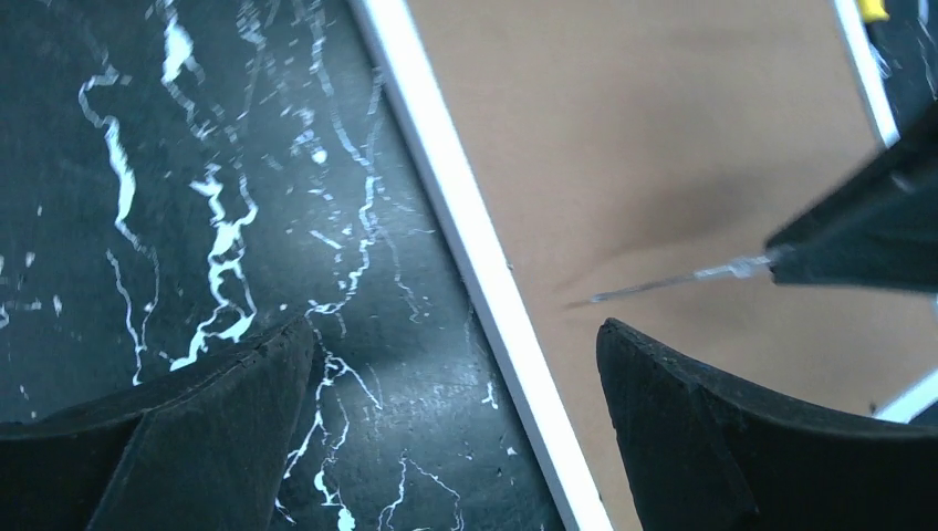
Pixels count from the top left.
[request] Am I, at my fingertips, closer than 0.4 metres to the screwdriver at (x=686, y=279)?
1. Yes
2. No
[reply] 1. Yes
